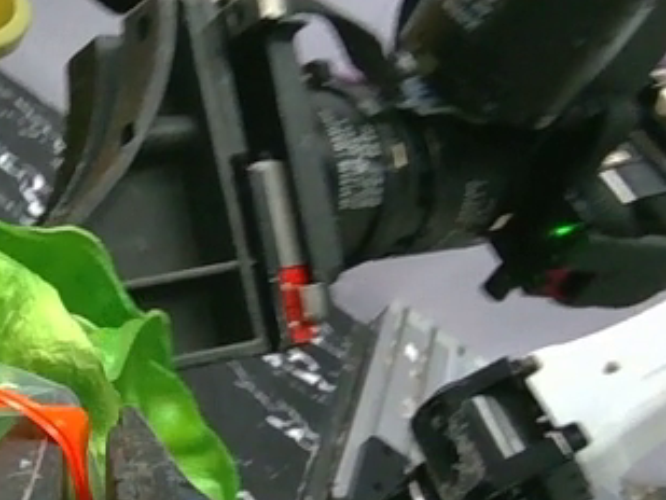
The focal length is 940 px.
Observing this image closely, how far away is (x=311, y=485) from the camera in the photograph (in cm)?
59.7

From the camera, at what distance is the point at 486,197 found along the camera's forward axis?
1.057 ft

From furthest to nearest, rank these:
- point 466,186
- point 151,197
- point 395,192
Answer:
point 466,186, point 395,192, point 151,197

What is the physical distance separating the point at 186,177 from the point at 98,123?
0.102 ft

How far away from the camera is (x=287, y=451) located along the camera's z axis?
606mm

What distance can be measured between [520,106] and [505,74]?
0.013m

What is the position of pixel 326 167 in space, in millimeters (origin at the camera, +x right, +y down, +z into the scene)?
(-3, -23, 269)

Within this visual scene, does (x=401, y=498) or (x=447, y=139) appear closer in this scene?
(x=447, y=139)

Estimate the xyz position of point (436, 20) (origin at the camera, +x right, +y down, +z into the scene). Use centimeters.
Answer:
(2.8, -6.6, 28.9)

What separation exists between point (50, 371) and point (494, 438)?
1.294 ft

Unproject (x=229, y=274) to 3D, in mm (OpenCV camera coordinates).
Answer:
(-27, 6, 243)

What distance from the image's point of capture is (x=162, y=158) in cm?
24.7

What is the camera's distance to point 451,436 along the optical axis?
20.21 inches

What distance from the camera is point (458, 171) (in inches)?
12.16

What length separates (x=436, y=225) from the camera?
30.9 cm

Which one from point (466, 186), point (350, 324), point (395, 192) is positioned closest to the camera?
point (395, 192)

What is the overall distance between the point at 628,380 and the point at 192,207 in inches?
12.52

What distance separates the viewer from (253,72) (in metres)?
0.260

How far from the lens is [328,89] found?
0.292m

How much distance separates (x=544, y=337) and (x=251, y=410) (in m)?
0.309

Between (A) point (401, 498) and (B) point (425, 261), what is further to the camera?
(B) point (425, 261)

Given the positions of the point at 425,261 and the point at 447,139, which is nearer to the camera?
the point at 447,139

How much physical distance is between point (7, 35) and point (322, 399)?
356 millimetres
